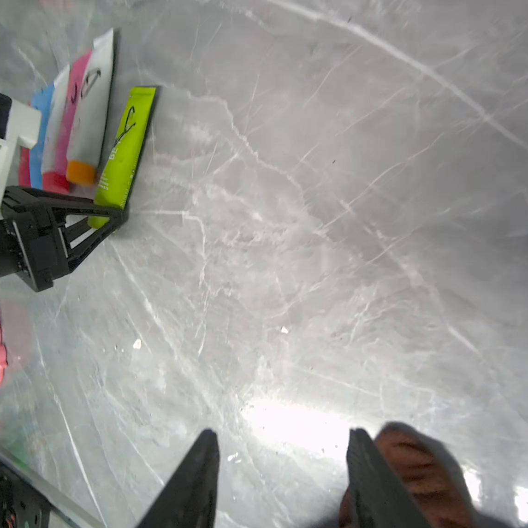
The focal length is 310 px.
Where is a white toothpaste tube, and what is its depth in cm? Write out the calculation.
Location: (89, 125)
Edges: (79, 184), (103, 34)
Span in the image = √((103 − 79)² + (184 − 34)²) = 152 px
Actual span ≈ 18.2 cm
Distance = focal length × actual span / span in the image = 310 × 18.2 / 152 = 37.1 cm
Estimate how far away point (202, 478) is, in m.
0.081
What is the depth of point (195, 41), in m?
0.315
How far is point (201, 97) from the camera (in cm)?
30.8
